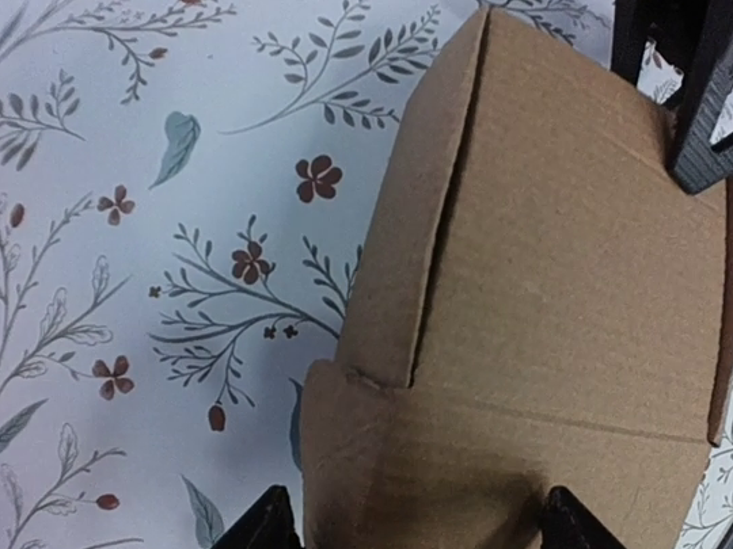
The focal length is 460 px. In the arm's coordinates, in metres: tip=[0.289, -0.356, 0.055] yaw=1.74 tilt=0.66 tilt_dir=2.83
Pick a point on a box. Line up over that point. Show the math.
Box: pixel (539, 332)
Spot straight below the gripper: (418, 513)
Error right in the picture ≈ 0.026 m
Error up in the picture ≈ 0.040 m
Picture right, in the arm's axes = (cos(yaw), sin(yaw)) = (cos(1.74), sin(1.74)) = (-0.168, 0.986)
Picture up, in the arm's axes = (-sin(yaw), cos(yaw)) = (-0.986, -0.168)
Move = error right · picture right + error up · picture up = 0.026 · (-0.168, 0.986) + 0.040 · (-0.986, -0.168) = (-0.044, 0.019) m
Target = tip + move = (0.289, -0.356) + (-0.044, 0.019) = (0.245, -0.337) m
Length of the move = √((-0.044)² + 0.019²) = 0.048 m
Lined up already (within 0.02 m)? 0.048 ≥ 0.02, so no
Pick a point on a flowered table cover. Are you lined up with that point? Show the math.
Flowered table cover: pixel (193, 111)
Spot straight below the gripper: (418, 513)
Error right in the picture ≈ -0.061 m
Error up in the picture ≈ 0.113 m
Picture right, in the arm's axes = (cos(yaw), sin(yaw)) = (cos(1.74), sin(1.74)) = (-0.168, 0.986)
Picture up, in the arm's axes = (-sin(yaw), cos(yaw)) = (-0.986, -0.168)
Move = error right · picture right + error up · picture up = -0.061 · (-0.168, 0.986) + 0.113 · (-0.986, -0.168) = (-0.101, -0.079) m
Target = tip + move = (0.289, -0.356) + (-0.101, -0.079) = (0.188, -0.435) m
Length of the move = √((-0.101)² + (-0.079)²) = 0.128 m
Lined up (within 0.02 m)? 0.128 ≥ 0.02, so no
